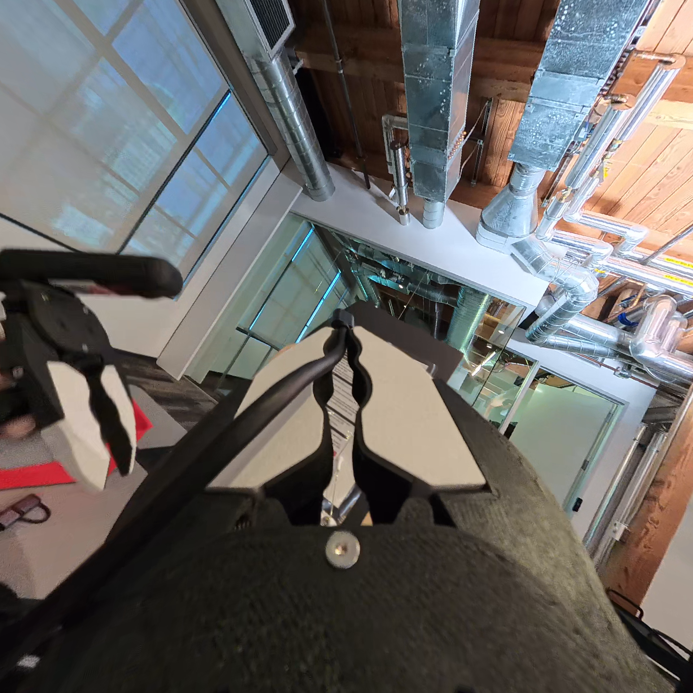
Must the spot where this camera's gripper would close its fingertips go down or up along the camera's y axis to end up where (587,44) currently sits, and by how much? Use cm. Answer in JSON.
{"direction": "up", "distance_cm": 132.7}

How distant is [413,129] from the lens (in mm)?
2032

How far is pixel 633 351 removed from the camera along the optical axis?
8.346 ft

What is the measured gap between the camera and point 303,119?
2.646 m

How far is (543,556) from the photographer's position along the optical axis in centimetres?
5.3

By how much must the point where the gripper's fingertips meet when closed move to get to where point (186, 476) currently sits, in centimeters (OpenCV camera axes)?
(-3.5, 3.6, -7.9)

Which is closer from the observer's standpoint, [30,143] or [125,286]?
[125,286]

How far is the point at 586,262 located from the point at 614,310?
132.2cm

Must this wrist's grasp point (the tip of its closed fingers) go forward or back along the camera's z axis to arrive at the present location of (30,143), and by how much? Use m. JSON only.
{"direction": "forward", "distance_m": 1.784}

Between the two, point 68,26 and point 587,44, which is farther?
point 68,26

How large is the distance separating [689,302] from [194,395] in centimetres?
489.8

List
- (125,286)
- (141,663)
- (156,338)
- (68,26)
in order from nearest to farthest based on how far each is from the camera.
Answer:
(141,663), (125,286), (68,26), (156,338)

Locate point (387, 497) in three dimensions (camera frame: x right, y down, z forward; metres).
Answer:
(0.010, 0.037, 0.071)

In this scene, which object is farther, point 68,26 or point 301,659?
point 68,26

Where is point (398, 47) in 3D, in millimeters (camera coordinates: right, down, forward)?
(379, -2177, 2114)

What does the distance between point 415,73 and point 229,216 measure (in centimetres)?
242.5

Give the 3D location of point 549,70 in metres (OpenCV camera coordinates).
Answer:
(0.995, -1.354, 1.425)

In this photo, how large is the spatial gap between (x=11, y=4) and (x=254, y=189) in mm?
1957

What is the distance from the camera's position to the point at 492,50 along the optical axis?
191.8 centimetres

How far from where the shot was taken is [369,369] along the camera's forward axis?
0.327 ft

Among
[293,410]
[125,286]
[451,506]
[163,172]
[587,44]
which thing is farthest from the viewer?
[163,172]

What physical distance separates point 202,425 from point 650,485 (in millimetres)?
3248

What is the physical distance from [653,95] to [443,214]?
153.9 cm

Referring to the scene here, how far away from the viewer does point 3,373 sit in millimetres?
178

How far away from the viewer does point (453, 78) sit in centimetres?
162.9

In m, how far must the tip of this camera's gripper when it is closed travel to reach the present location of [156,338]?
3.802

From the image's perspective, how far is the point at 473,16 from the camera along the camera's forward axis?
1.477 meters
